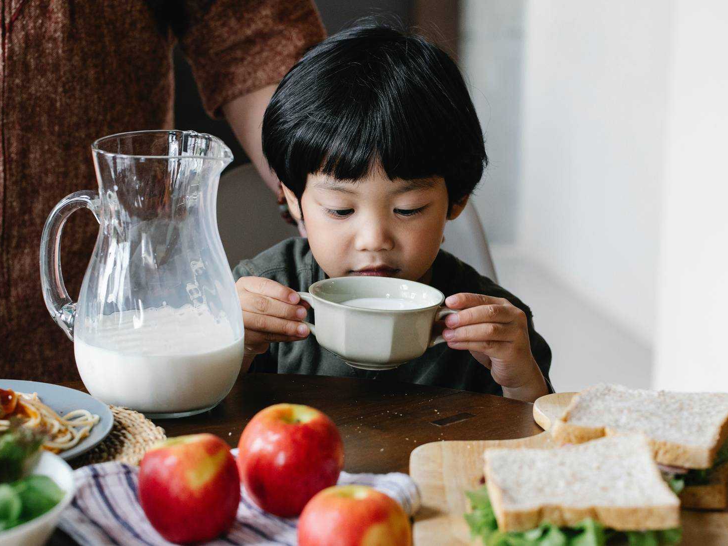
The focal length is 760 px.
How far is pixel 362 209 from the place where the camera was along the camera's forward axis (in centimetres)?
116

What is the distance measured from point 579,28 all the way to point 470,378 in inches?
144

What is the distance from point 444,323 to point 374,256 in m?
0.21

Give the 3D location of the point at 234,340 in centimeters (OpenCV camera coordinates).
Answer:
(-16, 8, 92)

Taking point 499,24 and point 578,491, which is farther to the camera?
point 499,24

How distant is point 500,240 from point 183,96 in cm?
354

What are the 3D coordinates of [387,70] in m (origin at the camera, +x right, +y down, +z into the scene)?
(0.04, -0.33, 1.23)

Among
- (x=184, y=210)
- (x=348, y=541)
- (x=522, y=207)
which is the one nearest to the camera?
(x=348, y=541)

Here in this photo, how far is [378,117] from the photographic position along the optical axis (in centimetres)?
118

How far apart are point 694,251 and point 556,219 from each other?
6.88ft

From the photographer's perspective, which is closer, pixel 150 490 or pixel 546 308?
pixel 150 490

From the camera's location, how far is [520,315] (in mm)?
1115

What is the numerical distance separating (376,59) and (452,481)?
75 cm

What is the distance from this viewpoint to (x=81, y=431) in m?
0.78

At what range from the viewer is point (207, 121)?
2.05 m

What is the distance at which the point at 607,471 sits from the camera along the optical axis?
2.31 feet

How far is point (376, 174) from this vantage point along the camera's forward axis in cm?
116

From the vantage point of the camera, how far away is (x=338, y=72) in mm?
1234

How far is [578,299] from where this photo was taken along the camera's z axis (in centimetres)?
442

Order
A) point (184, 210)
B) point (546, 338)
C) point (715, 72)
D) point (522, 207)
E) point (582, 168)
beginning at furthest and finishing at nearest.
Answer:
1. point (522, 207)
2. point (582, 168)
3. point (546, 338)
4. point (715, 72)
5. point (184, 210)

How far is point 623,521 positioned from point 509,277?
410 centimetres

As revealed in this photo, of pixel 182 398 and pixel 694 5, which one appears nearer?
pixel 182 398

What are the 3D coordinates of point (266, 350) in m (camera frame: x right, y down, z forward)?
(-0.16, 0.12, 1.22)
